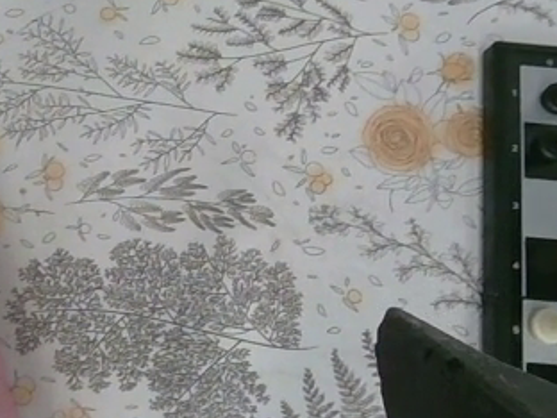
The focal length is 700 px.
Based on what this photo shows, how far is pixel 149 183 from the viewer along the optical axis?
1.230 feet

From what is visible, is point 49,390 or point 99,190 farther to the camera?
point 99,190

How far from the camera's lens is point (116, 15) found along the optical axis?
15.55 inches

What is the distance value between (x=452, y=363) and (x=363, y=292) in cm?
26.8

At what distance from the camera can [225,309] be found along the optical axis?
36.5 centimetres

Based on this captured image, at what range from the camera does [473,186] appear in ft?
1.319

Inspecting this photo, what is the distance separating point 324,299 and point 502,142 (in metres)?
0.128

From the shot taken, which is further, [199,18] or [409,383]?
[199,18]

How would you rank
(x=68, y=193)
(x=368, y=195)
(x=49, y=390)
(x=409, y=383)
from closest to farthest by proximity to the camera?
(x=409, y=383)
(x=49, y=390)
(x=68, y=193)
(x=368, y=195)

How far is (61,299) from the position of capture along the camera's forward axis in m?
0.353

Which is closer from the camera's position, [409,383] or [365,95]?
[409,383]

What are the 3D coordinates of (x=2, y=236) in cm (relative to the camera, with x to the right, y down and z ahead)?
(-14.7, 1.5, 35.6)

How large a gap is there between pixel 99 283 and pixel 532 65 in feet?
0.867

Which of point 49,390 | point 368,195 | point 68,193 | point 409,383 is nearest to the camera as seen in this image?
point 409,383

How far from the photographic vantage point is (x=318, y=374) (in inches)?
14.38

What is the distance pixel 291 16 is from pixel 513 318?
0.670 feet

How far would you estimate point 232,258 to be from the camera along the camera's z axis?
372mm

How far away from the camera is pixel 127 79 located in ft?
1.270

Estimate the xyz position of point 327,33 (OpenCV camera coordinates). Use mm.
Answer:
(27, -101, 411)

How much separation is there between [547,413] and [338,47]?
0.339 meters

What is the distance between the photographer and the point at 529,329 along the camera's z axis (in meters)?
0.369

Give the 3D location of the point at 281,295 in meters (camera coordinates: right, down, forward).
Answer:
(0.001, 0.046, 0.372)

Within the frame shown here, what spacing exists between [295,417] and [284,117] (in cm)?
16.2
